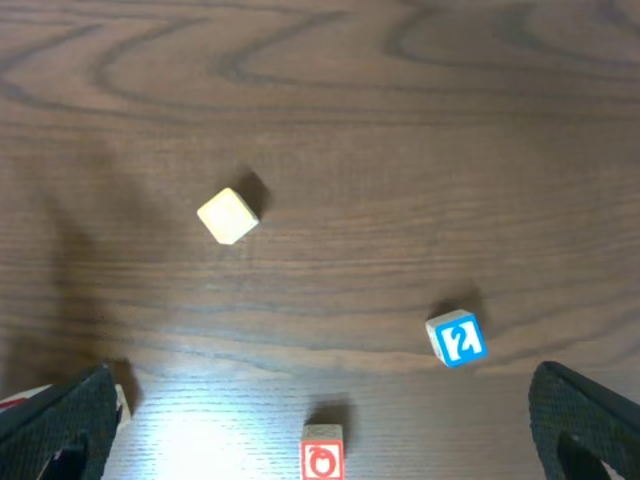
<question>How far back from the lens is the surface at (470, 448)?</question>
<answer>approx. 0.324 meters</answer>
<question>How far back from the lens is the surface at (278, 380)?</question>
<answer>approx. 0.332 meters</answer>
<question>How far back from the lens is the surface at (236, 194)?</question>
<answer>approx. 0.319 meters</answer>
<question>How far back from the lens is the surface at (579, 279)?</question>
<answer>approx. 0.328 meters</answer>
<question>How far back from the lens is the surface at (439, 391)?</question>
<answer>approx. 0.327 meters</answer>
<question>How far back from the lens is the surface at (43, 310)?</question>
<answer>approx. 0.342 meters</answer>
